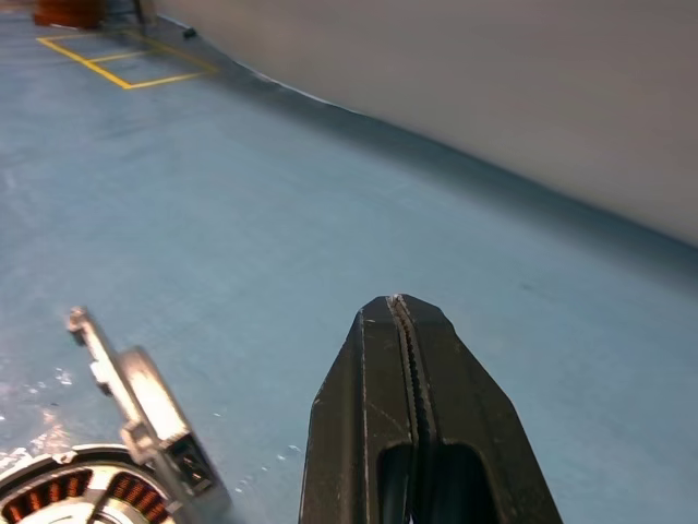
- depth at the spot at 341,366 (meters): 0.074
- depth at the spot at 484,411 (meters): 0.065
- straight-line distance the spot at 482,371 to the spot at 484,411 (meters): 0.009
- the spot at 482,371 camera distance (meters): 0.072
- the spot at 401,372 distance from viewpoint (meters): 0.069
- line length the spot at 341,366 to the spot at 445,415 (meters): 0.019
- the spot at 24,450 depth estimate (meters): 0.211
